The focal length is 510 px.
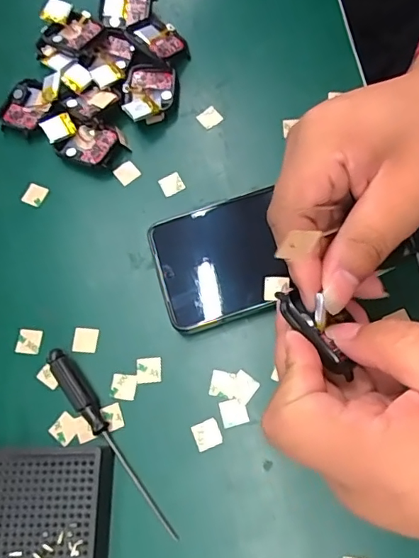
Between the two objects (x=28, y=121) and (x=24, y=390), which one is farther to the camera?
(x=28, y=121)

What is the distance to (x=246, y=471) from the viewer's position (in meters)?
0.300

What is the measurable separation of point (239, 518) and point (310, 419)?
0.143 meters

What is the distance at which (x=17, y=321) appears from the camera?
0.349m

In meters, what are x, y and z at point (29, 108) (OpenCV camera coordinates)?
(-0.137, -0.131, 0.395)

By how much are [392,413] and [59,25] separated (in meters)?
0.380

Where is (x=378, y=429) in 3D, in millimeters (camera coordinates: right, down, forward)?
(58, 51, 172)

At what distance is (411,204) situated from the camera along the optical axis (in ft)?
0.705

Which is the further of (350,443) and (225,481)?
(225,481)

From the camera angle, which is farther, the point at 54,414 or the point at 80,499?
the point at 54,414

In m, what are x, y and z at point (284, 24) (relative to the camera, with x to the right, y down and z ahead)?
(0.063, -0.214, 0.416)

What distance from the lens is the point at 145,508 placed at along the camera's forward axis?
30.2cm

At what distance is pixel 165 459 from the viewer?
1.010 ft

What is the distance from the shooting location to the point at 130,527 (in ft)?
0.984

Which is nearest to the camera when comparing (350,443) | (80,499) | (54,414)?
(350,443)

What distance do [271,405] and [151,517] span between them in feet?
0.496

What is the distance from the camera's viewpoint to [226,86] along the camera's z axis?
0.387m

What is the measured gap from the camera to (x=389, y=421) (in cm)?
17.5

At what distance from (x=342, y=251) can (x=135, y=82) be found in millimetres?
247

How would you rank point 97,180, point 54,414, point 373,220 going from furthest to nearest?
point 97,180, point 54,414, point 373,220

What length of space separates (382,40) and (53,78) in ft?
1.195

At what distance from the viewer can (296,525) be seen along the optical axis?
28.7cm

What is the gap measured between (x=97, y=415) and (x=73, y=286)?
9.1 centimetres
